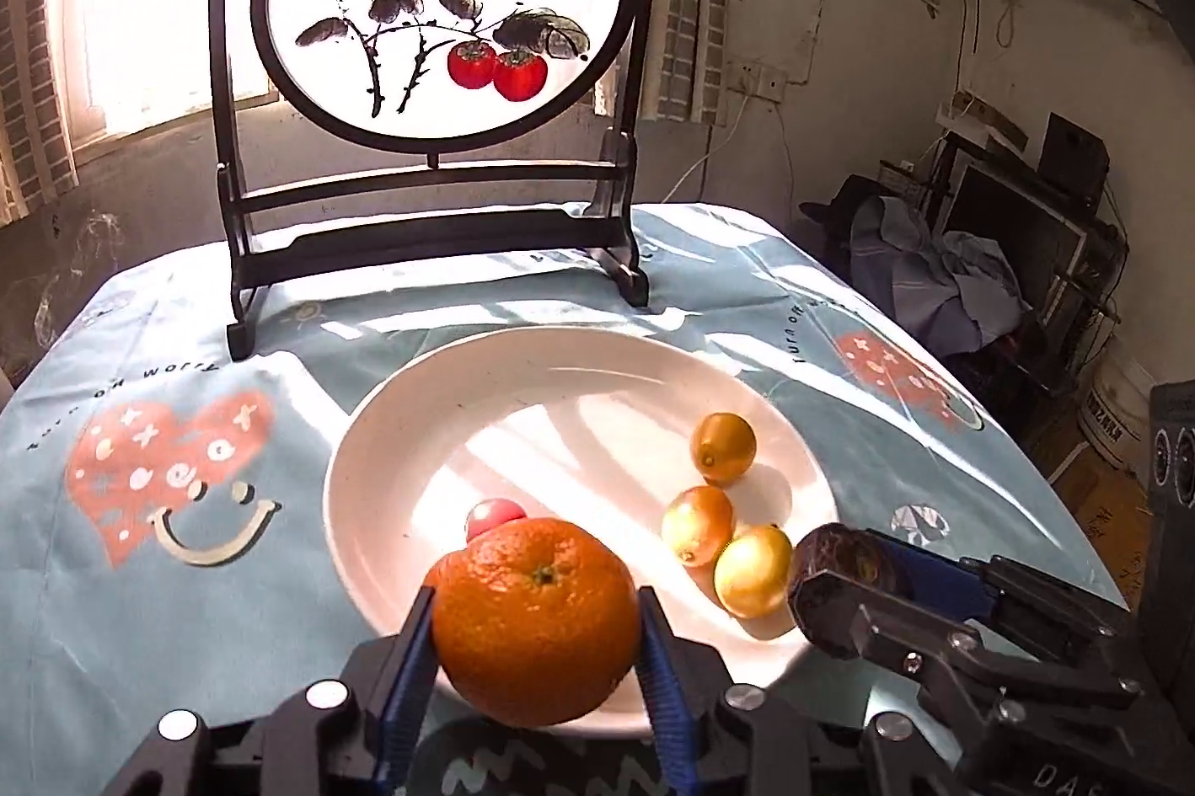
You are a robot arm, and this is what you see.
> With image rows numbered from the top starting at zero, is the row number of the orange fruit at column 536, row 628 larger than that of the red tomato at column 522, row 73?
yes
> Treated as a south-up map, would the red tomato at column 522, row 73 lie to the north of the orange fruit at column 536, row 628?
no
